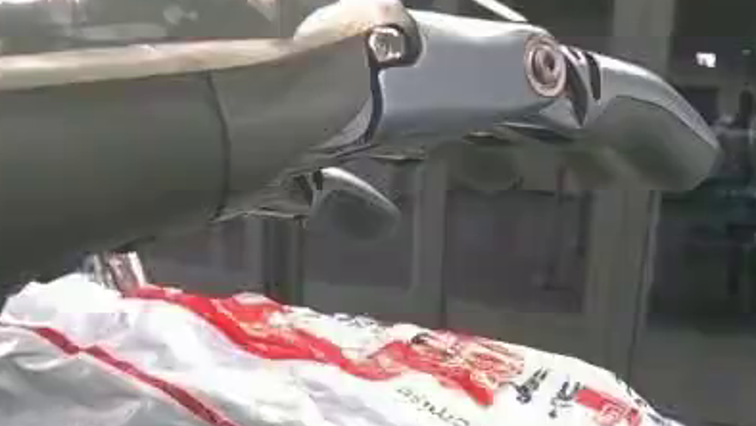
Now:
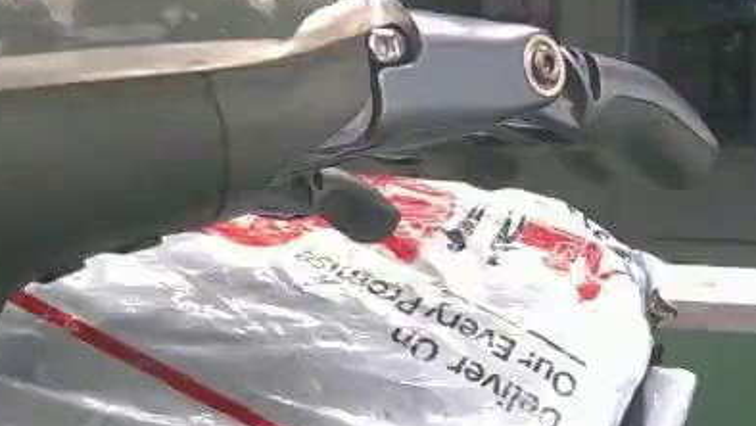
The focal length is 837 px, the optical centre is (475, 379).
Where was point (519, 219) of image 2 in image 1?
[574, 383]
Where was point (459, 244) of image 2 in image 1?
[526, 397]
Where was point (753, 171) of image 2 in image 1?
out of view
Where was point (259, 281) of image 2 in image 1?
[367, 407]
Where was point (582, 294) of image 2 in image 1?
out of view
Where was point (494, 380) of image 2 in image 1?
out of view
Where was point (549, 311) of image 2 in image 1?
out of view
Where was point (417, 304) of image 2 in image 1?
out of view
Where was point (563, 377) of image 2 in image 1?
out of view
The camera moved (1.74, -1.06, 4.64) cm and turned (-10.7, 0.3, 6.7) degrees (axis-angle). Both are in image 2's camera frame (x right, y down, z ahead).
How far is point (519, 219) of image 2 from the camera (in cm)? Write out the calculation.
Match in image 1: (574, 383)
Lens distortion: small
With the camera's turn undone = (574, 383) rotated by (10.7, -0.3, -6.7) degrees = (562, 214)
Parallax in x = 562 - 519 = 43 px
Pixels from centre = 562 - 475 = 87 px
Depth = (focal length × move right - pixels from centre × move ahead) / parallax = (837 × 1.74 - 87 × 4.64) / 43 = (1456.38 - 403.68) / 43 = 1052.7 / 43 = 24.5 cm
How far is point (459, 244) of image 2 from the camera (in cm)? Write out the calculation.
Match in image 1: (526, 397)
Lens distortion: small
With the camera's turn undone = (526, 397) rotated by (10.7, -0.3, -6.7) degrees = (515, 234)
Parallax in x = 515 - 459 = 56 px
Pixels from centre = 515 - 475 = 40 px
Depth = (focal length × move right - pixels from centre × move ahead) / parallax = (837 × 1.74 - 40 × 4.64) / 56 = (1456.38 - 185.6) / 56 = 1270.78 / 56 = 22.7 cm
